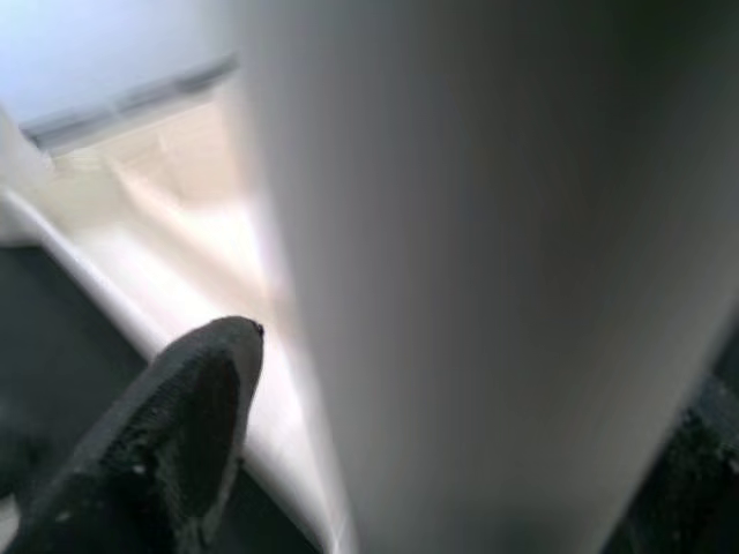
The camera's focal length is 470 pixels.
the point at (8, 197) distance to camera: 0.286 meters.
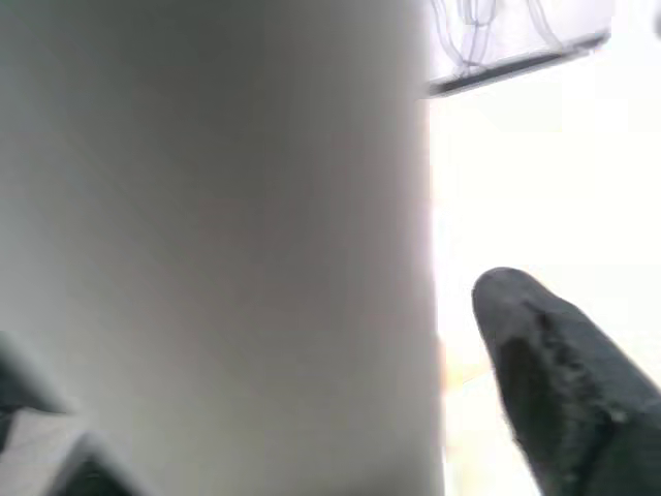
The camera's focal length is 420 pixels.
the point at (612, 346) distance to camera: 0.067 meters.
